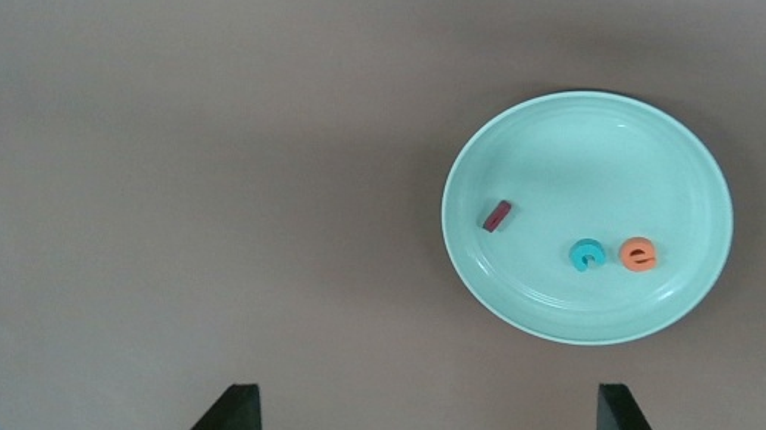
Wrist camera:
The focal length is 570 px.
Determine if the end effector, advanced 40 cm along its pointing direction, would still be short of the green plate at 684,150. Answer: Nope.
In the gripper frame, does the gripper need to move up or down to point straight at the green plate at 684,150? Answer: You'd move up.
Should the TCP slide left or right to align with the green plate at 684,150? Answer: Going by the photo, right.
